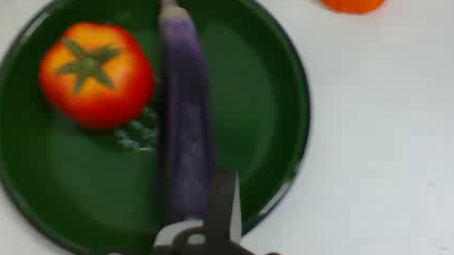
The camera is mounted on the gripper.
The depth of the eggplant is 42 cm.
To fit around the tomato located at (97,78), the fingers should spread 7 cm.
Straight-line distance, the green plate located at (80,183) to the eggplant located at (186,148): 9 cm.
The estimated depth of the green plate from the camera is 45 cm.
